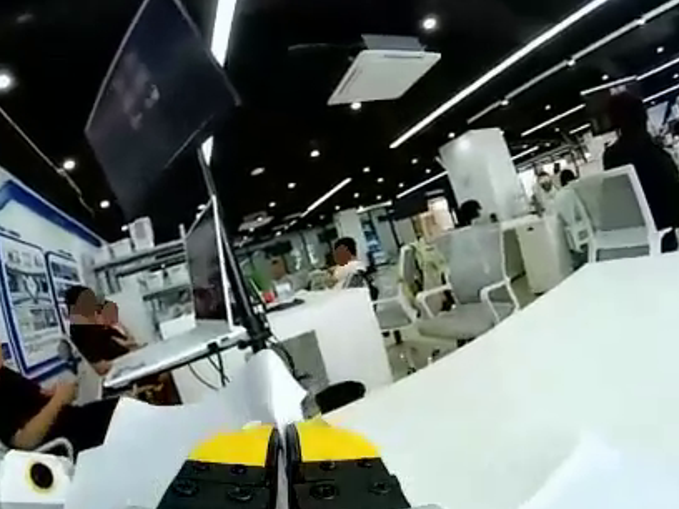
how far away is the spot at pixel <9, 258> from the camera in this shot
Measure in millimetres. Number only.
1792

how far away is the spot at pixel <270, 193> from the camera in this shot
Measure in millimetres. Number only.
4891

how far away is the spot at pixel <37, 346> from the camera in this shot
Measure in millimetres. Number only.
1902

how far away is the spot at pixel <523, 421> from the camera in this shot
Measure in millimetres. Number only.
309

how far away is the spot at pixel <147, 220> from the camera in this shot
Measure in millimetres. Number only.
4243

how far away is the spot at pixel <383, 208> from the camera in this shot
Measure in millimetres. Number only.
5228

